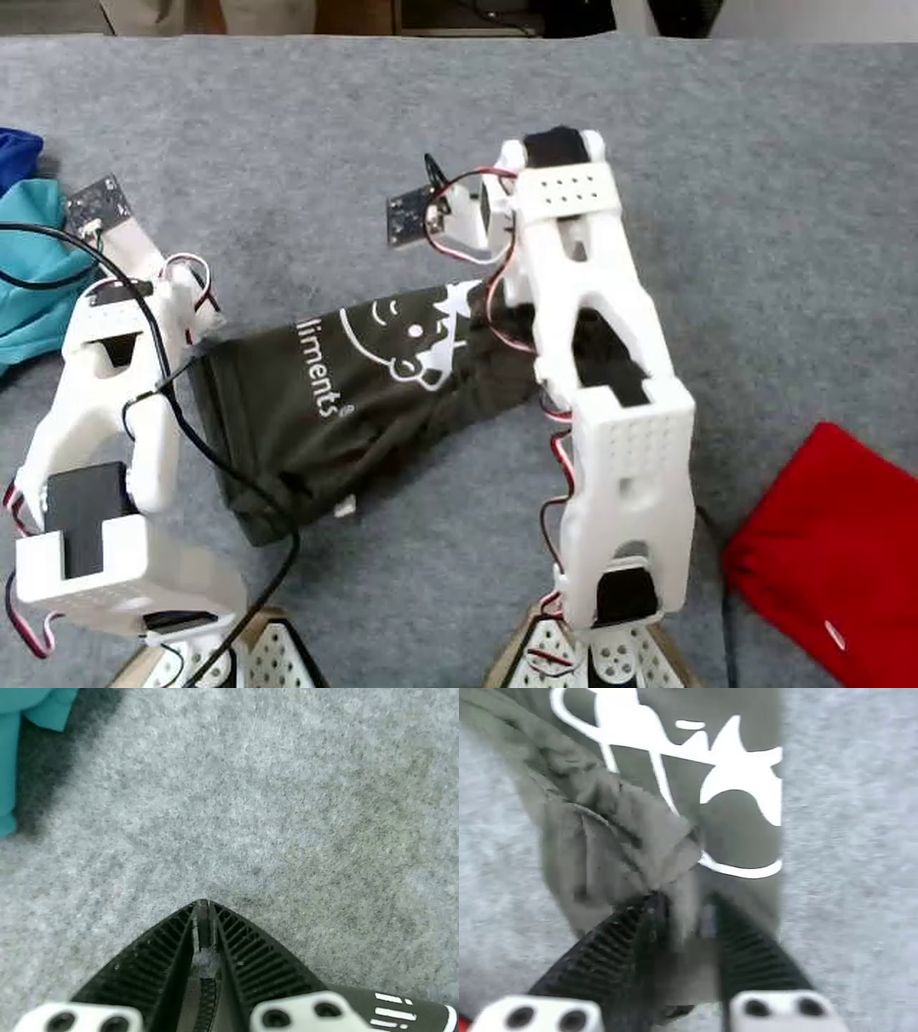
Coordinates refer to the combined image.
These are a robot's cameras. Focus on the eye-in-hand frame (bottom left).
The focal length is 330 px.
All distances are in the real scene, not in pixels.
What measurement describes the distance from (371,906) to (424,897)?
1.03 inches

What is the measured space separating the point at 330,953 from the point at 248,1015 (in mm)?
81

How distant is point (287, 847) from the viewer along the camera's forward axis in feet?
0.46

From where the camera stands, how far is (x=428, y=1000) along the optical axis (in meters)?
0.15

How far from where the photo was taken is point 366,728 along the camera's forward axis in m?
0.14

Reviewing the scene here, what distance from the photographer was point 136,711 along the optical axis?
129 millimetres

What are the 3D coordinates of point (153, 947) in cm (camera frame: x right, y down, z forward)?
(-2.0, 2.8, 9.8)

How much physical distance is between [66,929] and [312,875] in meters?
0.10

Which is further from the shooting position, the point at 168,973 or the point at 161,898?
the point at 161,898

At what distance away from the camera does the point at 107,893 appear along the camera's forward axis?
13.1 centimetres

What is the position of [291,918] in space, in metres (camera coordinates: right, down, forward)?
(0.030, 0.027, 0.140)

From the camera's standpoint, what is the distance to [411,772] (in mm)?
144

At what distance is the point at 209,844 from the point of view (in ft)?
0.44

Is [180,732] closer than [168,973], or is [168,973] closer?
[168,973]

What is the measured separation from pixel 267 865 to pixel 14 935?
4.11 inches

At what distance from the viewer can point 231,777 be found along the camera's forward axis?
0.13 metres
